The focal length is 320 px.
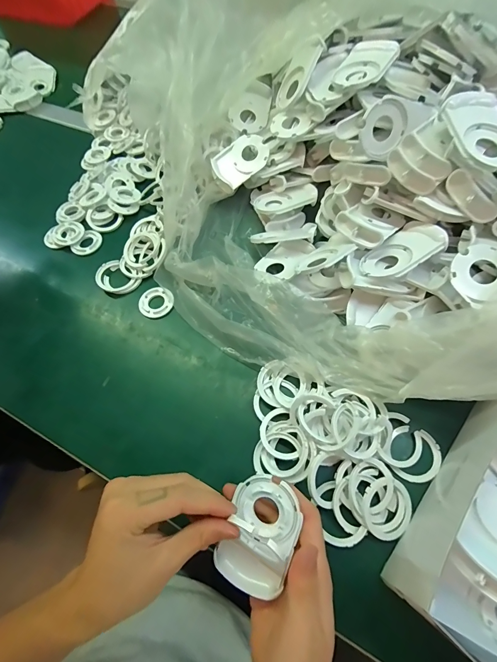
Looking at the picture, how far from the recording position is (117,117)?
0.60 m

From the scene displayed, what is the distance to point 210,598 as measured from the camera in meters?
0.41

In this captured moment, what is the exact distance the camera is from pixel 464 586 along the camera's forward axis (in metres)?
0.23

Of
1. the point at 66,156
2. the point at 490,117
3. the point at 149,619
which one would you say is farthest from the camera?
the point at 66,156

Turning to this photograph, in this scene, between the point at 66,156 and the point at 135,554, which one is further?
the point at 66,156

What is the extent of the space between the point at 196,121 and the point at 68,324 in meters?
0.33

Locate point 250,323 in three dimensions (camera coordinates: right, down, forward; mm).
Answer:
(3, -8, 367)

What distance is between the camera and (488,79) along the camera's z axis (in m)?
0.36

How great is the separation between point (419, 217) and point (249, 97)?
1.035ft

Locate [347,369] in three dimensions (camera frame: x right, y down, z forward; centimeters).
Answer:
(10.0, 3.9, 32.6)

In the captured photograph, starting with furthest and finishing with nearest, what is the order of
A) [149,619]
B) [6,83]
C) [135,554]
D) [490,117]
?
[6,83]
[149,619]
[490,117]
[135,554]

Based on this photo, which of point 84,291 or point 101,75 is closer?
point 84,291

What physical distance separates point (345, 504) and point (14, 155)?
2.499 ft

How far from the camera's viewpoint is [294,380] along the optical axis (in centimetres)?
35.7

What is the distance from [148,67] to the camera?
1.673 feet

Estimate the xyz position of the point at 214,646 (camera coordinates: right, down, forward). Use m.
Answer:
(-0.038, 0.351, 0.359)

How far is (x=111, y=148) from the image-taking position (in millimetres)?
571

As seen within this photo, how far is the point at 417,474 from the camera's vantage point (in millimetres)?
306

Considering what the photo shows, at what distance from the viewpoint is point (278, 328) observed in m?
0.36

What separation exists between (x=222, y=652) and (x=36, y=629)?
0.757 ft

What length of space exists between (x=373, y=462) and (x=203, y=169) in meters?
0.44

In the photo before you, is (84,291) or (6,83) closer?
(84,291)

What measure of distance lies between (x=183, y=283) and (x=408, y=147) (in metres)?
0.29
